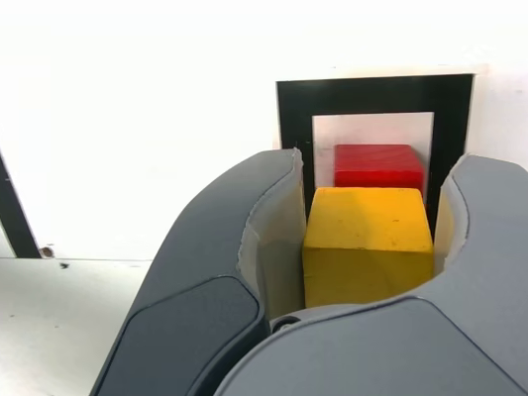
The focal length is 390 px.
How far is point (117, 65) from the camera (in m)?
0.202
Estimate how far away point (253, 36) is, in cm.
19.0
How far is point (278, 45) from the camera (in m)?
0.190
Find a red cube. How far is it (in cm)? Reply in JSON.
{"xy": [365, 165], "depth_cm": 17.2}
